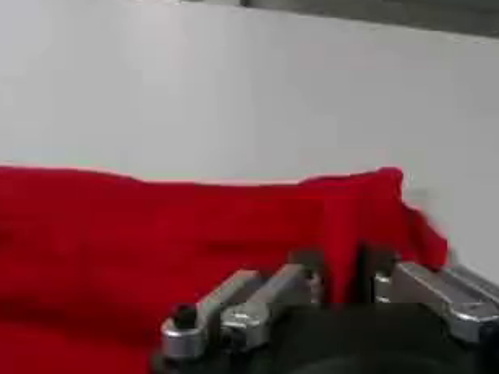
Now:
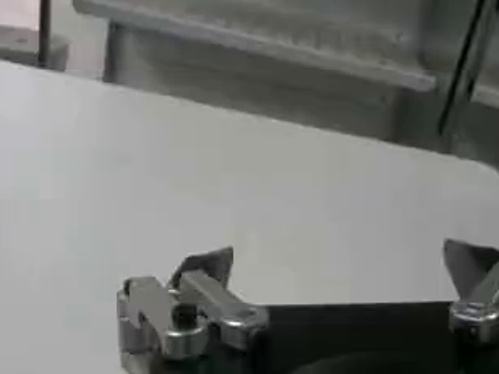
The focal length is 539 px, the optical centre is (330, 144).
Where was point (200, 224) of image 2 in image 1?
[423, 175]
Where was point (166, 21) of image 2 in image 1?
out of view
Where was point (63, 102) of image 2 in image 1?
[229, 36]
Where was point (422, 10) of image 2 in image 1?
out of view
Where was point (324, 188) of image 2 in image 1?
out of view
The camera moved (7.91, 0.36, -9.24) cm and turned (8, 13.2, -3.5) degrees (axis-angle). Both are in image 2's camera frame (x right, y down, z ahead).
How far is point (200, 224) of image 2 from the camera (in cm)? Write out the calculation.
In image 1: (423, 175)
Lens distortion: small
Corrected for the turn = (423, 175) rotated by (-8, -13.2, 3.5) degrees = (294, 253)
Shift in x = 294 − 200 = 94 px
Pixels from centre = 294 − 330 = -36 px
Depth = (focal length × move right − pixels from centre × move ahead) ÷ shift = (539 × 7.91 − (-36) × (-9.24)) ÷ 94 = (4263.49 − 332.64) ÷ 94 = 3930.85 ÷ 94 = 41.8 cm
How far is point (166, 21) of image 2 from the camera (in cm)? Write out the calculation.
In image 1: out of view, so can't triangulate
Estimated depth ≈ 129.1 cm
